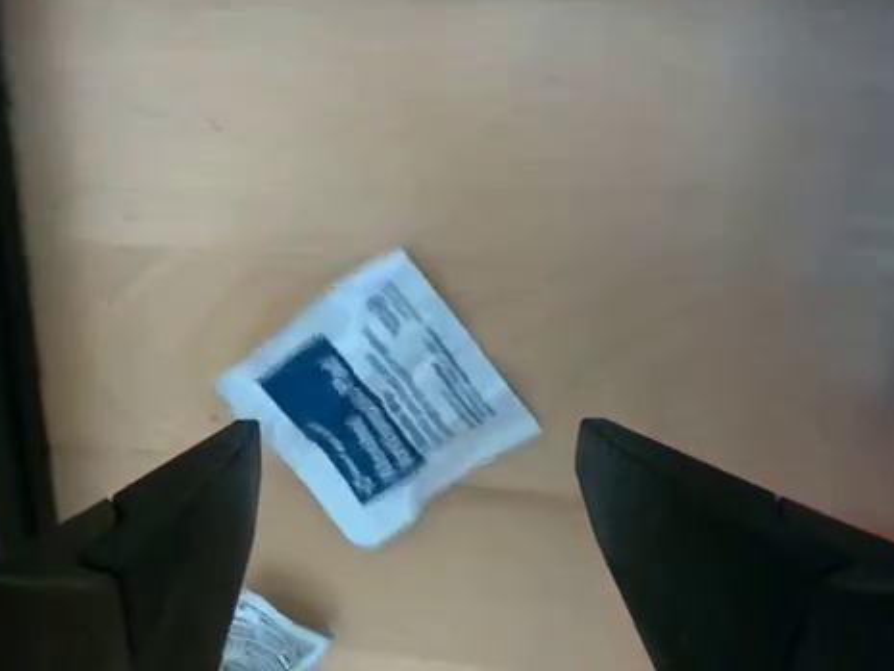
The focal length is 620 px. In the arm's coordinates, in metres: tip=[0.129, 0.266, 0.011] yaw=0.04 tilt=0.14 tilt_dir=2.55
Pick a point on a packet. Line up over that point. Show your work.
Packet: at (373, 391)
Spot straight below the gripper: (418, 408)
Offset right in the image ≈ -0.009 m
Offset up in the image ≈ 0.003 m
Image right, in the arm's axes = (cos(yaw), sin(yaw)) = (cos(0.04), sin(0.04)) = (0.999, 0.040)
Image up, in the arm's axes = (-sin(yaw), cos(yaw)) = (-0.040, 0.999)
Move = offset right * image right + offset up * image up = -0.009 * (0.999, 0.040) + 0.003 * (-0.040, 0.999) = (-0.009, 0.003) m
Target = tip + move = (0.129, 0.266) + (-0.009, 0.003) = (0.120, 0.269) m
Distance to move = sqrt((-0.009)^2 + 0.003^2) = 0.009 m
Lined up to begin with (within 0.02 m)? 0.009 < 0.02, so yes
